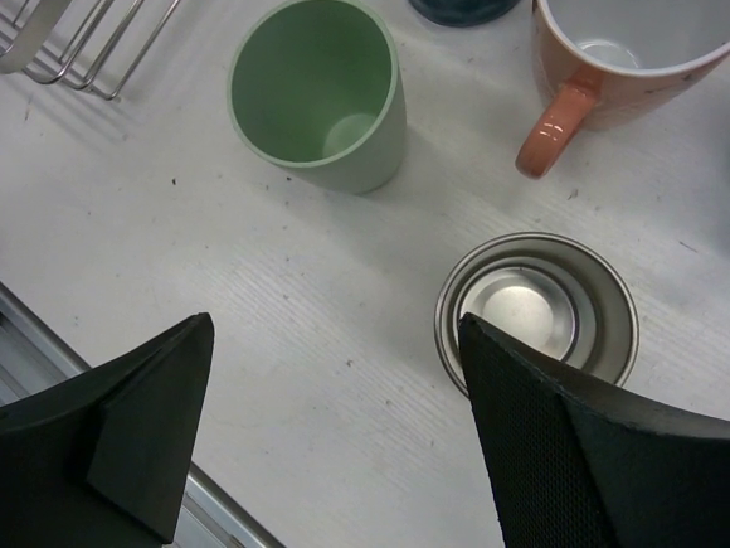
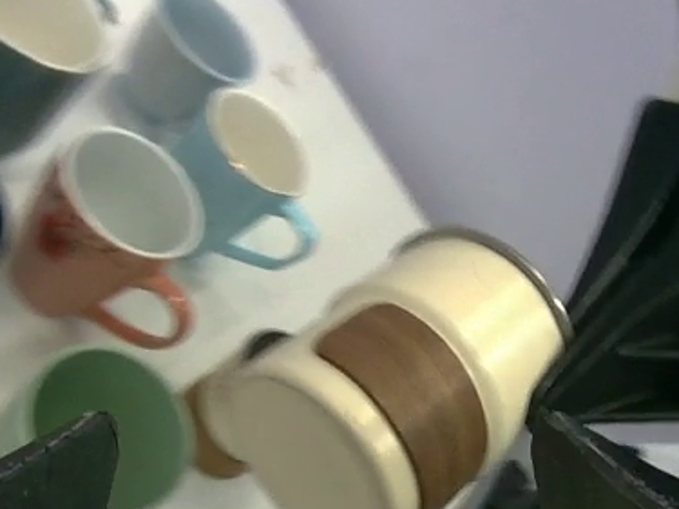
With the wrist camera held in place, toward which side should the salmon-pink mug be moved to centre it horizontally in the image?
Right
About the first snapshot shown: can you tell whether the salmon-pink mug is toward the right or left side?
Right
